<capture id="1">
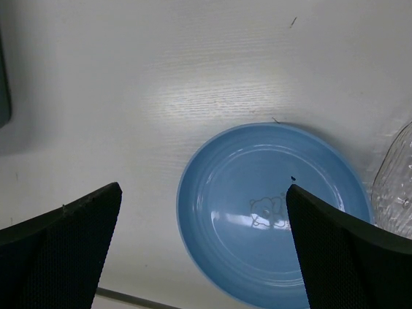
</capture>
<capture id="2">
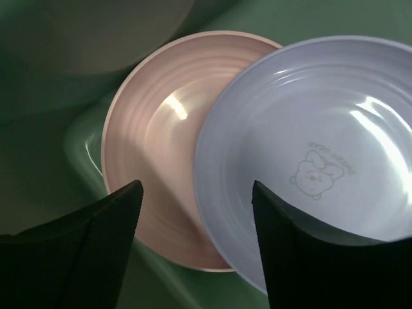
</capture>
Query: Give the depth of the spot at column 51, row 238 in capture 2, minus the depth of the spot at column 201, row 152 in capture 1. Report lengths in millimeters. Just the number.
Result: -244
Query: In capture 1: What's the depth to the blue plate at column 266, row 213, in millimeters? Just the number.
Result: 308
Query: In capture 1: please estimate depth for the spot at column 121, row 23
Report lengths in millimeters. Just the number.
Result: 348
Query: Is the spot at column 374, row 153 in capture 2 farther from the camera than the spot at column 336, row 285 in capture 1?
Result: Yes
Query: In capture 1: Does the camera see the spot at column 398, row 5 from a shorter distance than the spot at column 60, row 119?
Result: Yes
